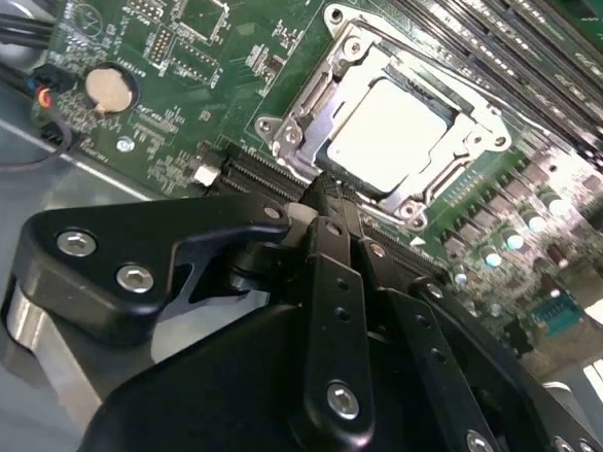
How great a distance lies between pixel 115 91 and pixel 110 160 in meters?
0.039

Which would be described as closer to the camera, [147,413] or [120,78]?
[147,413]

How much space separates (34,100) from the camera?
0.617 ft

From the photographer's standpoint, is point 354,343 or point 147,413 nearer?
point 147,413

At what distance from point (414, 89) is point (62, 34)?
15.1 cm

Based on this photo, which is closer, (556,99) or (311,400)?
(311,400)

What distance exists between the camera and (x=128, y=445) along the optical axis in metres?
0.050

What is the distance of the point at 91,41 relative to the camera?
0.172 m

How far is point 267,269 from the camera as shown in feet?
0.358

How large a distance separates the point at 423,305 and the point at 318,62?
0.380 feet

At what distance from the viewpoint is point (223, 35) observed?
0.168 m

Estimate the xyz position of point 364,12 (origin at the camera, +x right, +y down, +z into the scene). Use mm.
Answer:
(25, -84, 159)

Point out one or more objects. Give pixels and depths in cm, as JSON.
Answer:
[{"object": "coin battery", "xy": [109, 90], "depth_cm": 17.7}, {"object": "silver cpu cover", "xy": [314, 93], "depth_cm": 17.4}]

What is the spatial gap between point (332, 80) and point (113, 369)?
5.58 inches

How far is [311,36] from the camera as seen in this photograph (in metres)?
0.167

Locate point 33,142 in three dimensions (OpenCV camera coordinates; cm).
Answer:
(-12.6, -3.9, 19.0)

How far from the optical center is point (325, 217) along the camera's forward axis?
0.401 ft

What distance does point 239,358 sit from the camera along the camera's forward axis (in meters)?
0.070
